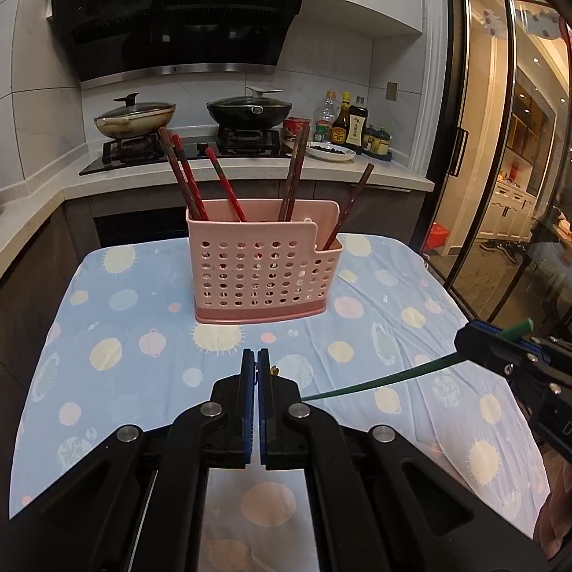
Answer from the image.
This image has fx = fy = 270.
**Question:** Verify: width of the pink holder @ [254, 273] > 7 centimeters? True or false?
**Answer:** True.

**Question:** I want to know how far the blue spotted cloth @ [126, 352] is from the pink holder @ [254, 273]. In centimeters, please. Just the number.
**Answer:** 18.5

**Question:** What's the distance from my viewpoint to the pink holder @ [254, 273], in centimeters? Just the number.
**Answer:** 30.9

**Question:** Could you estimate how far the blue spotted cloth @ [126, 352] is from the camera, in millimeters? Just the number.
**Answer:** 300

